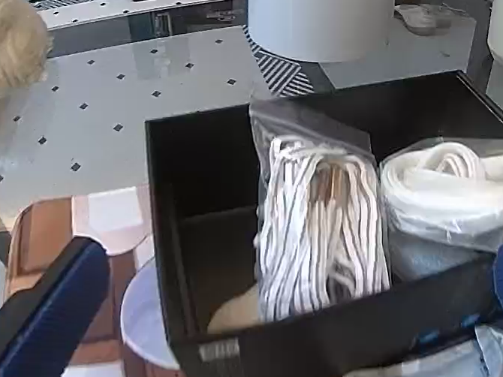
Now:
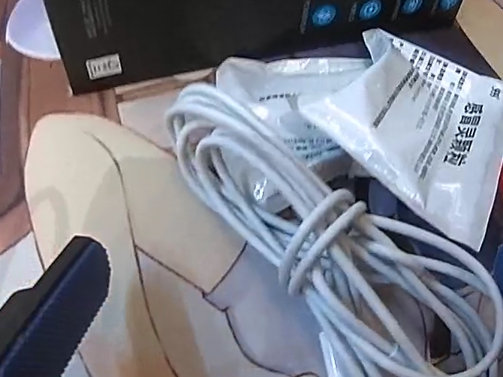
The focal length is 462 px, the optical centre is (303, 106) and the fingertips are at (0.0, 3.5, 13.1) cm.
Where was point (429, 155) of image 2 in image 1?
out of view
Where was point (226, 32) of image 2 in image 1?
[346, 362]
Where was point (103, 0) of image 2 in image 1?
[240, 368]
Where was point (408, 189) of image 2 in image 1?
out of view
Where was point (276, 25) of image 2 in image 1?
[391, 350]
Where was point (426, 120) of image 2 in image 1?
out of view
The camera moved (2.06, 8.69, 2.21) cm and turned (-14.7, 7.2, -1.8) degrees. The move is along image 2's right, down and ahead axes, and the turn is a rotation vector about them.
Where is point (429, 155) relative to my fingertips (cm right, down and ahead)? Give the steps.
In image 1: out of view, so can't triangulate
Depth ≈ 13.6 cm
Right of the camera = (x - centre x) * depth / focal length = (429 - 303) * 13.6 / 462 = 3.7 cm
Down from the camera = (y - centre y) * depth / focal length = (155 - 106) * 13.6 / 462 = 1.4 cm
From the fingertips = (right, down, depth) - fingertips = (3.7, 1.4, 13.6) - (0.0, 3.5, 13.1) = (3.7, -2.1, 0.5) cm
Is that point where the fingertips would close? maybe
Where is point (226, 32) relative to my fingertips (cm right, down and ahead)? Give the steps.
In image 1: (346, 362)
Lens distortion: too large to triangulate
Depth ≈ 16.5 cm
Right of the camera = (x - centre x) * depth / focal length = (226 - 303) * 16.5 / 462 = -2.8 cm
Down from the camera = (y - centre y) * depth / focal length = (32 - 106) * 16.5 / 462 = -2.6 cm
From the fingertips = (right, down, depth) - fingertips = (-2.8, -2.6, 16.5) - (0.0, 3.5, 13.1) = (-2.8, -6.1, 3.4) cm
Is that point where the fingertips would close? no
